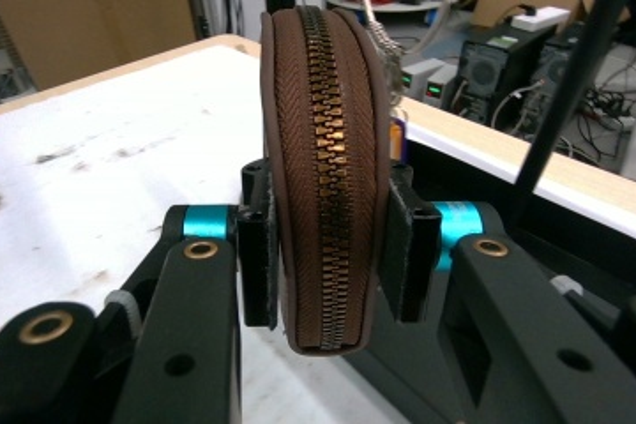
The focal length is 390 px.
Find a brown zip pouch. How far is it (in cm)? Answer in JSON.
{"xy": [325, 99], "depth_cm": 8.4}
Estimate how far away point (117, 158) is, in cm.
35.1
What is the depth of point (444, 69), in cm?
157.6
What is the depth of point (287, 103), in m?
0.087
